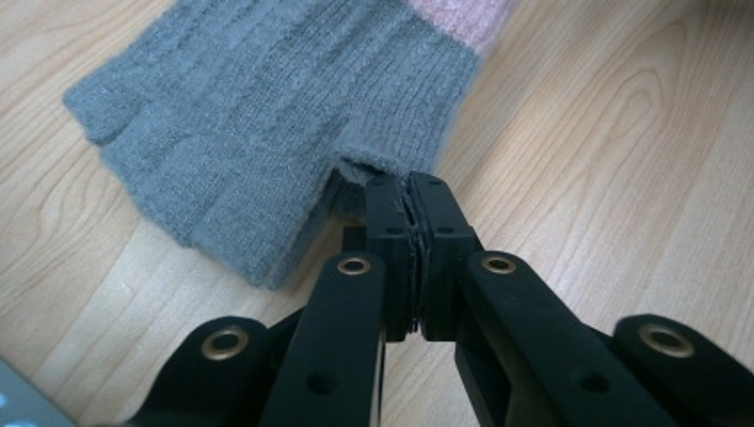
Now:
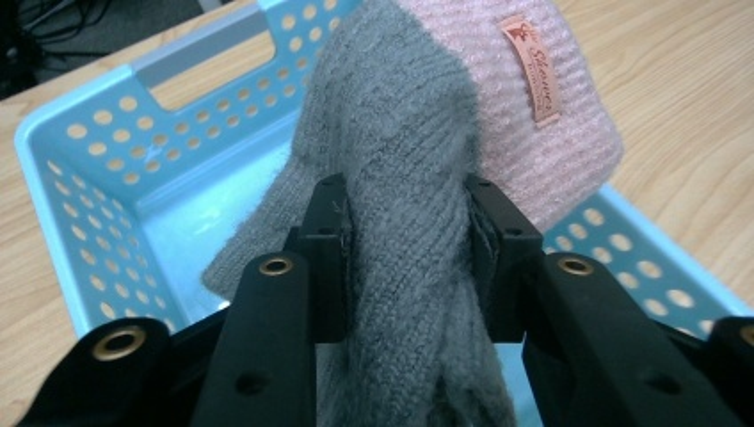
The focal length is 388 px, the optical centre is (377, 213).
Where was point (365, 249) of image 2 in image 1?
moved
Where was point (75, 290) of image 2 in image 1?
out of view
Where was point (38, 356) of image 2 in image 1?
out of view
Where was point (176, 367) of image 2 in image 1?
on the gripper
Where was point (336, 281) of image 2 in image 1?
on the gripper
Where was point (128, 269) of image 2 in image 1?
out of view
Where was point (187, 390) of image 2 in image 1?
on the gripper
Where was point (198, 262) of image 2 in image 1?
out of view
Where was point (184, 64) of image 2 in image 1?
out of view
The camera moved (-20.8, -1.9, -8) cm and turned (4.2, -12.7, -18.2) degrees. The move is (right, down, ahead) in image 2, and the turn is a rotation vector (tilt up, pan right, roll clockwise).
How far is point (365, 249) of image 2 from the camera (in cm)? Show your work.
Same point in image 1: it moved, so can't triangulate
Estimated depth: about 8.9 cm
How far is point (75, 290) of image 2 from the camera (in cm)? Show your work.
Same point in image 1: out of view, so can't triangulate
Estimated depth: about 14.9 cm
